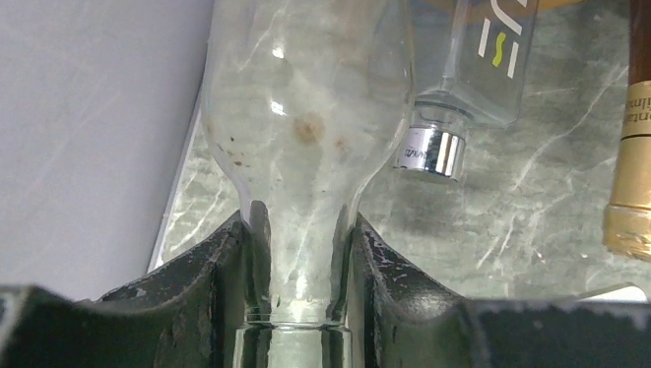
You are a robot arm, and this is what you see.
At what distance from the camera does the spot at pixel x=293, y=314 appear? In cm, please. 10.8 centimeters
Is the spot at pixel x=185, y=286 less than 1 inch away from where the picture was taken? No
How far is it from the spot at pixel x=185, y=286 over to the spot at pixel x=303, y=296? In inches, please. 1.5 inches
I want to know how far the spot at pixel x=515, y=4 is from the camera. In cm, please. 20.5 centimeters
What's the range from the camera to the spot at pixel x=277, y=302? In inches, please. 4.3 inches
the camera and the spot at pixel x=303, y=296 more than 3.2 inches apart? Yes
